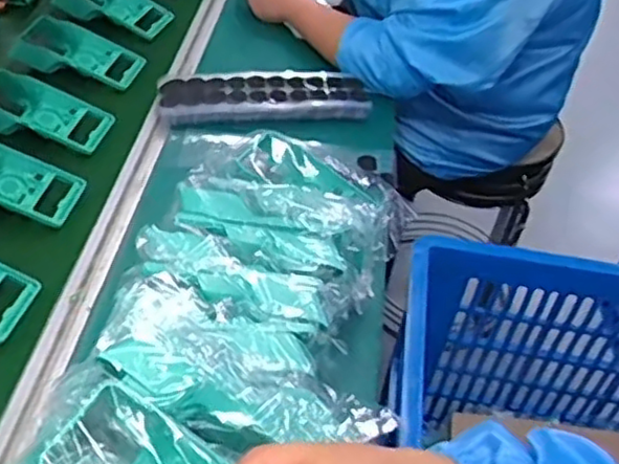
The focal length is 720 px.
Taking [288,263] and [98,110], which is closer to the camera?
[288,263]

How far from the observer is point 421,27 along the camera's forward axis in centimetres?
100.1

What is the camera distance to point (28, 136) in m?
0.91

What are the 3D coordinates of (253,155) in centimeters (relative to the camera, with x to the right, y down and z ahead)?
(-6.9, -9.5, 87.8)

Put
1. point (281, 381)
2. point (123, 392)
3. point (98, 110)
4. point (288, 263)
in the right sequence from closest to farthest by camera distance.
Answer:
point (123, 392) < point (281, 381) < point (288, 263) < point (98, 110)

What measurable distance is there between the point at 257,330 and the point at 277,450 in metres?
0.27

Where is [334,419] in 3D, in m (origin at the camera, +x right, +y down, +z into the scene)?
(0.020, 0.150, 0.578)

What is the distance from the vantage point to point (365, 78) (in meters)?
1.07

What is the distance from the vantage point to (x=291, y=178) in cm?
86.6

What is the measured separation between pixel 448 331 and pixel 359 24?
467 mm

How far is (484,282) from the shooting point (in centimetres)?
84.2

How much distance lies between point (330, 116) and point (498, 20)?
10.37 inches

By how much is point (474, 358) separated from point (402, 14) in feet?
1.58

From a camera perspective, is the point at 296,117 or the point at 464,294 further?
the point at 296,117

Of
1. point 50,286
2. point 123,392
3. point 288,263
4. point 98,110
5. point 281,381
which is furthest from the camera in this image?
point 98,110

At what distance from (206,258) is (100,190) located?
0.26 meters

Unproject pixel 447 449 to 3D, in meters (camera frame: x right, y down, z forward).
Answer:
(0.083, 0.132, 0.443)

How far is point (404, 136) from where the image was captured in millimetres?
1246

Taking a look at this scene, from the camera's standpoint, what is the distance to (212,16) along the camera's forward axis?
117.9 cm

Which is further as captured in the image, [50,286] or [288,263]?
[50,286]

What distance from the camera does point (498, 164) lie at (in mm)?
1295

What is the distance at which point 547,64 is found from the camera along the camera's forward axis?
115.9 centimetres

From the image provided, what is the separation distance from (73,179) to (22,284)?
17.2cm
